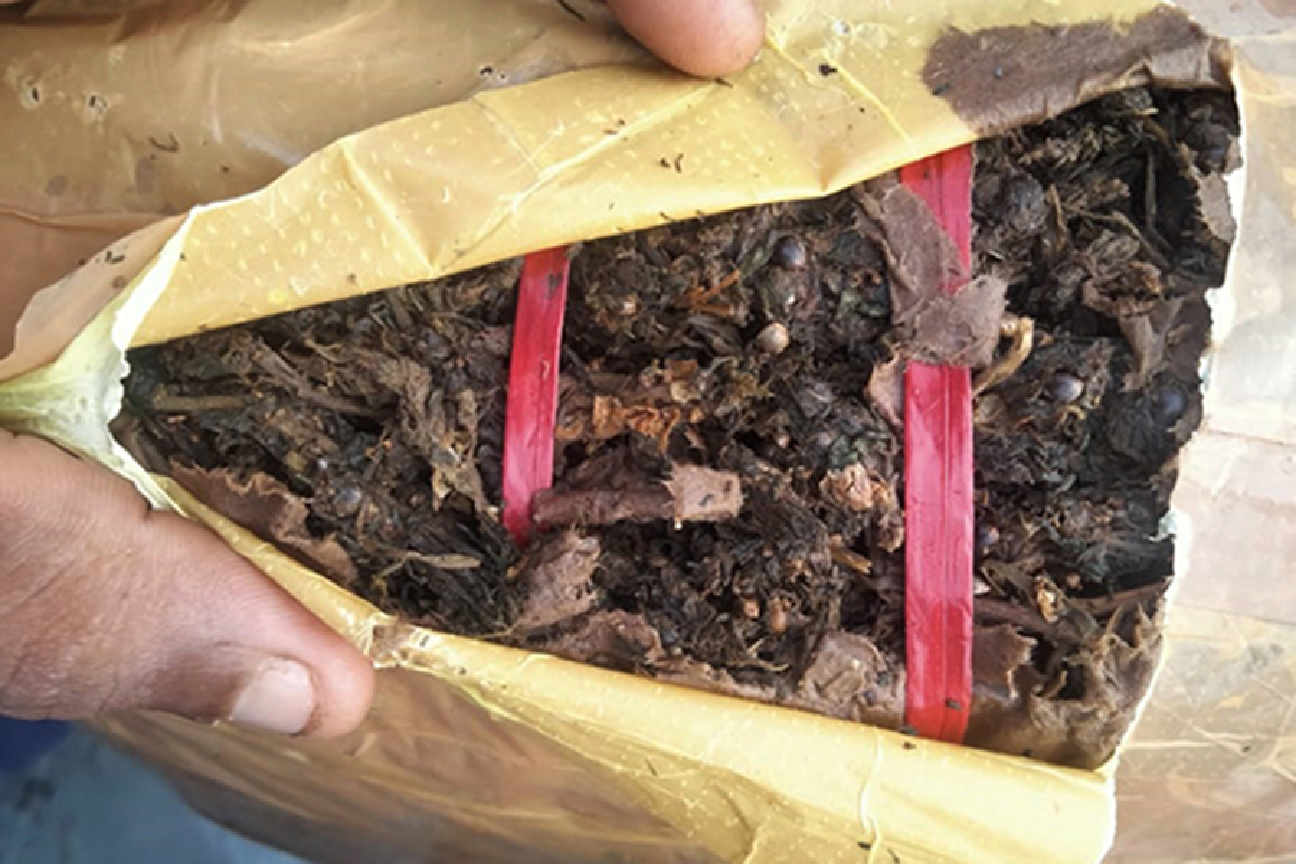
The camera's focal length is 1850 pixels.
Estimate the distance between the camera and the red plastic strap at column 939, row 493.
23.0 centimeters

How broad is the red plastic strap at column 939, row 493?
0.8 centimeters

